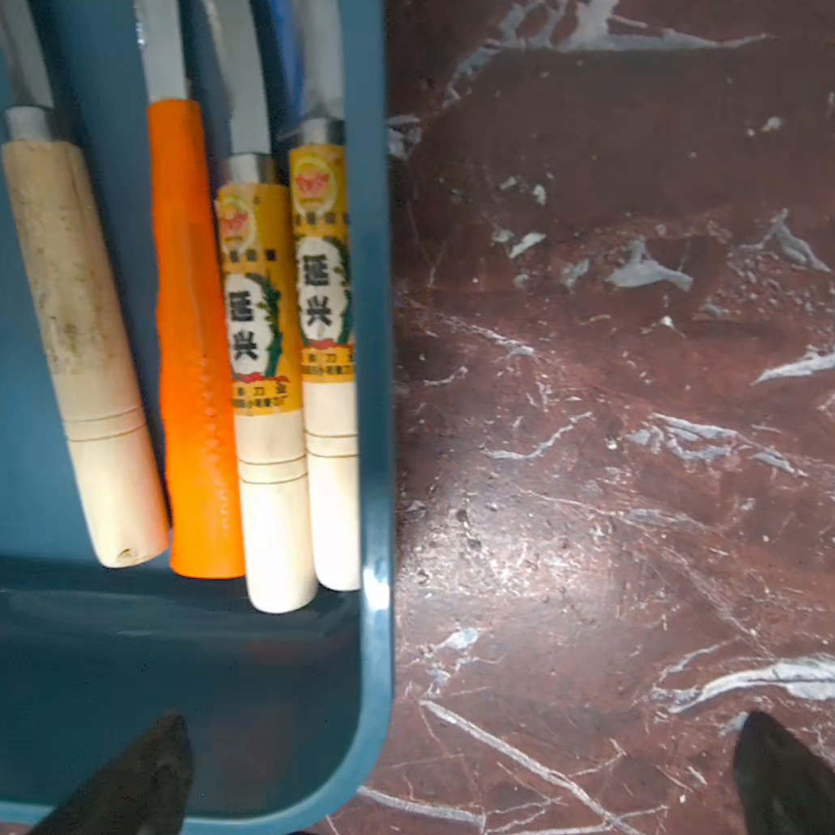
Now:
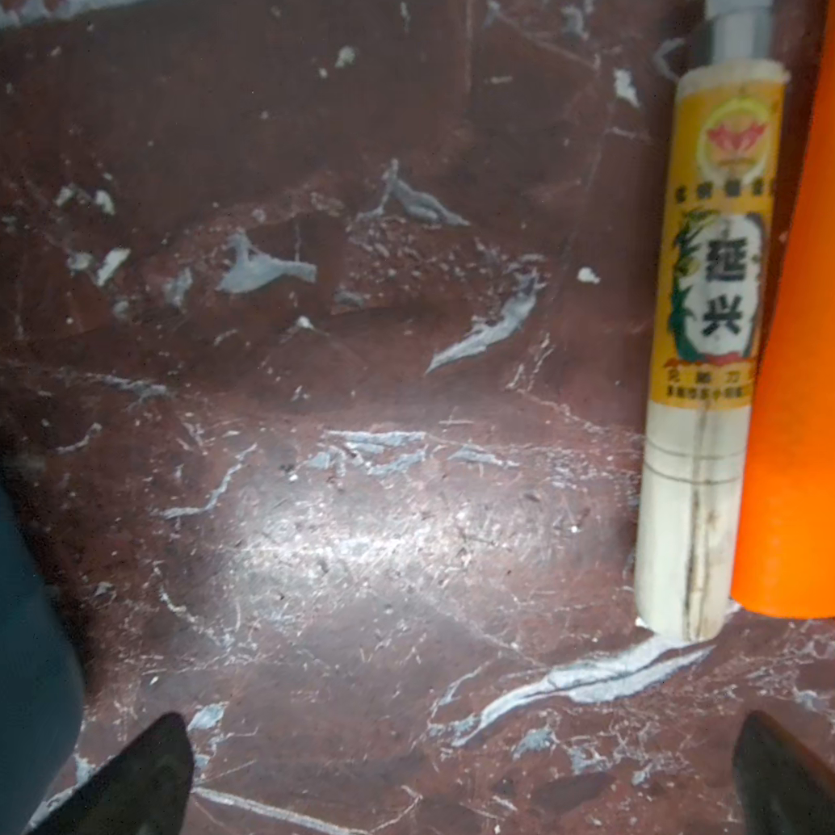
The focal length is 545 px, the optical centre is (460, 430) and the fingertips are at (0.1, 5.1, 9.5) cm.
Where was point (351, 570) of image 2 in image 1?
[634, 535]
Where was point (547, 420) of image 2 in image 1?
out of view
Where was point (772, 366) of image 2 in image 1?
out of view
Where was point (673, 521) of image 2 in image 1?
out of view
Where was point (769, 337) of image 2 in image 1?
out of view
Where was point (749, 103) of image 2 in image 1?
out of view
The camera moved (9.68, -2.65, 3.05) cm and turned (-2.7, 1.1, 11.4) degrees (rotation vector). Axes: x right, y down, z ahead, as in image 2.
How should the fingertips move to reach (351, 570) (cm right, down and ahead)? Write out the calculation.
In image 1: (634, 535)
Lens distortion: small
Without the rotation = (634, 535) rotated by (2.7, -1.1, -11.4) degrees = (636, 473)
Disparity in x = 636 − 351 = 285 px
Pixels from centre = 636 − 460 = 176 px
Depth = (focal length × move right − pixels from centre × move ahead) ÷ disparity = (545 × 9.68 − 176 × 3.05) ÷ 285 = (5275.6 − 536.8) ÷ 285 = 4738.8 ÷ 285 = 16.6 cm
Right of the camera ≈ -3.3 cm
Down from the camera ≈ 4.0 cm
Offset = (right, down, depth) − fingertips = (-3.3, 4.0, 16.6) − (0.1, 5.1, 9.5) = (-3.4, -1.1, 7.1) cm
If I closed now, would that point be between the fingertips? no
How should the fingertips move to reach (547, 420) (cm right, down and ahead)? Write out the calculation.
In image 1: out of view, so can't triangulate
Depth by eye ≈ 15.2 cm
Right of the camera = (x − centre x) × depth ÷ focal length = (547 − 460) × 15.2 ÷ 545 = 2.4 cm
Down from the camera = (y − centre y) × depth ÷ focal length = (420 − 430) × 15.2 ÷ 545 = -0.3 cm
Offset = (right, down, depth) − fingertips = (2.4, -0.3, 15.2) − (0.1, 5.1, 9.5) = (2.3, -5.4, 5.7) cm
If I closed now, would that point be between the fingertips? no
